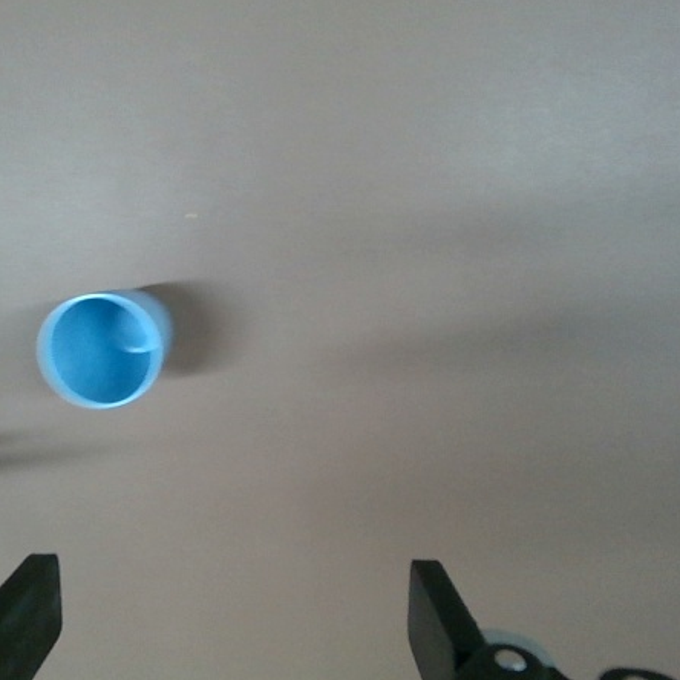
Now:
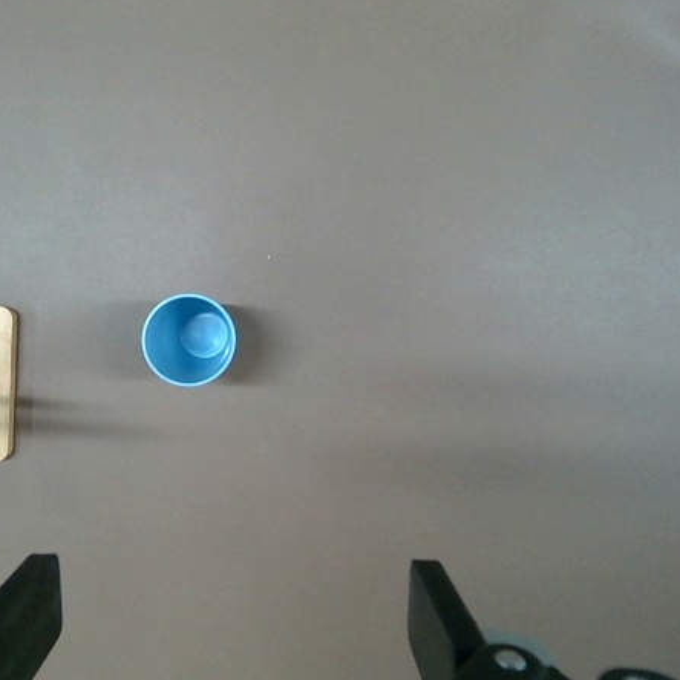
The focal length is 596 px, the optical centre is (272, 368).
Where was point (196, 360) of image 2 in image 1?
[133, 360]
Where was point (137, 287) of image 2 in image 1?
[44, 285]
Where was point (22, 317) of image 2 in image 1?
out of view
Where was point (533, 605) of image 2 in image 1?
[583, 549]
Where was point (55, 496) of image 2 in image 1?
[21, 537]
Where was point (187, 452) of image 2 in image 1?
[153, 461]
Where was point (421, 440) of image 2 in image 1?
[420, 393]
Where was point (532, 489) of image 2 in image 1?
[561, 422]
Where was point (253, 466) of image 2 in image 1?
[231, 461]
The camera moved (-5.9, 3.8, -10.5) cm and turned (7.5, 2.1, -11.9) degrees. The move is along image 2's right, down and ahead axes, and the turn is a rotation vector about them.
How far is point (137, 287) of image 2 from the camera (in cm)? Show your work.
In image 1: (44, 285)
Lens distortion: small
Without the rotation = (44, 285) rotated by (-7.5, -2.1, 11.9) degrees = (36, 315)
Disparity in x = 36 - 137 = -101 px
Pixels from centre = 36 - 272 = -236 px
Depth = (focal length × move right - pixels from centre × move ahead) / disparity = (596 × (-5.9) - (-236) × (-10.5)) / (-101) = (-3516.4 - 2478) / (-101) = -5994.4 / (-101) = 59.4 cm
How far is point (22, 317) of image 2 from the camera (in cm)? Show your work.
In image 1: out of view, so can't triangulate
Estimated depth ≈ 60.2 cm
